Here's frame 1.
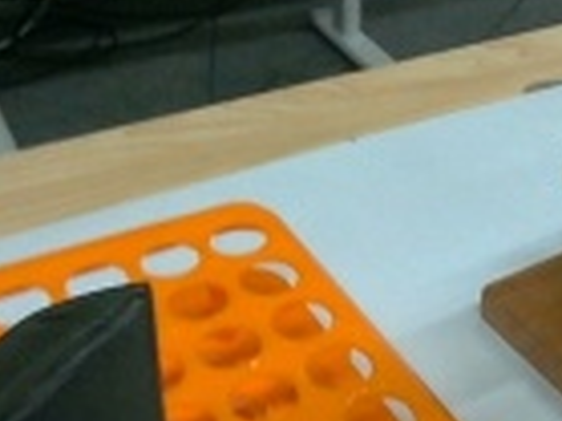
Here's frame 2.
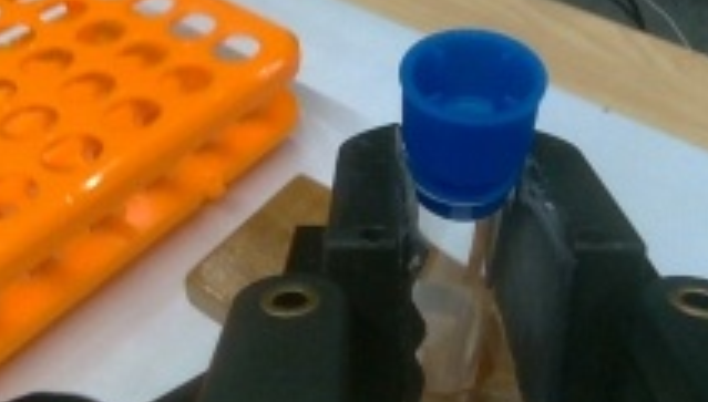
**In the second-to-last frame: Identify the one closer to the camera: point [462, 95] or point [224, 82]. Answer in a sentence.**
It's point [462, 95].

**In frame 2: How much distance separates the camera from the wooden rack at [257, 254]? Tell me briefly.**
Looks like 0.14 metres.

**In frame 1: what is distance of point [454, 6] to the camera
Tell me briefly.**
Estimated at 2.19 metres.

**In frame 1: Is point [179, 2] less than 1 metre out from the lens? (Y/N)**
N

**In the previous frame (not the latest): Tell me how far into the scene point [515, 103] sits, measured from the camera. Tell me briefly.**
Looks like 0.46 metres.

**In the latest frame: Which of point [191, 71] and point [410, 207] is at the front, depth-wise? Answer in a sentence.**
It's point [410, 207].

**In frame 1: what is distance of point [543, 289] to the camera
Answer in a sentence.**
It's about 0.31 metres away.

